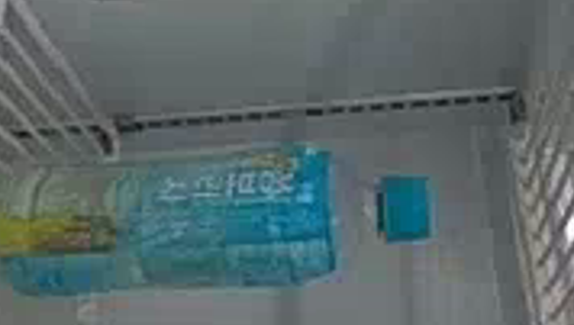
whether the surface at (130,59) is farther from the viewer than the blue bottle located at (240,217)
Yes
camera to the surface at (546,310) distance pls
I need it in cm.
40.7 centimetres
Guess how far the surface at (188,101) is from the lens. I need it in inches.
18.4 inches
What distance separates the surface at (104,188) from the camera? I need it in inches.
12.7 inches
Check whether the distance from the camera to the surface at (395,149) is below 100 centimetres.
Yes
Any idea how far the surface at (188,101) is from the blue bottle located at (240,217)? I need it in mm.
179 millimetres
